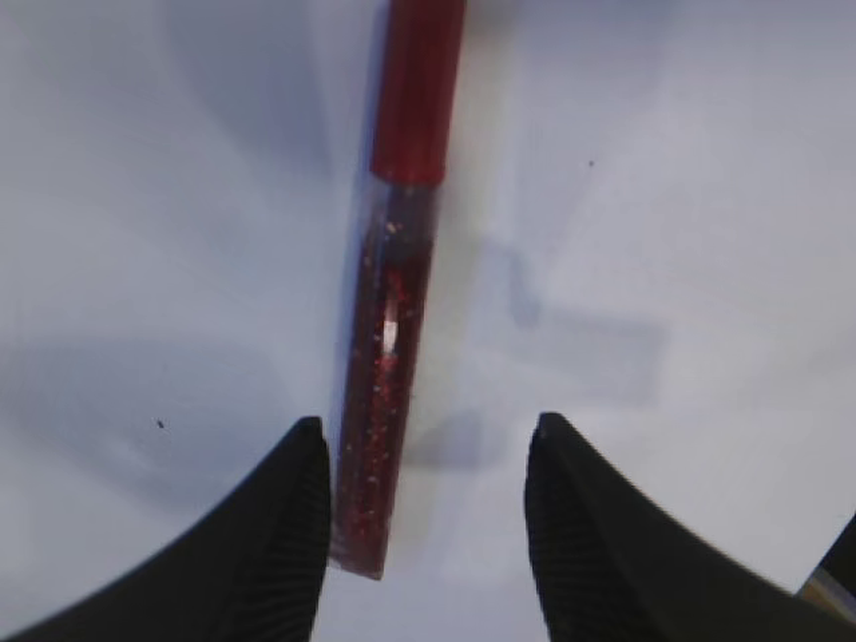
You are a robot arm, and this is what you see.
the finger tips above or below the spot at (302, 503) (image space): Above.
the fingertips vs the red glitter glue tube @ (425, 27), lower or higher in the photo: Lower.
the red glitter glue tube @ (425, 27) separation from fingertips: 7.1 cm.
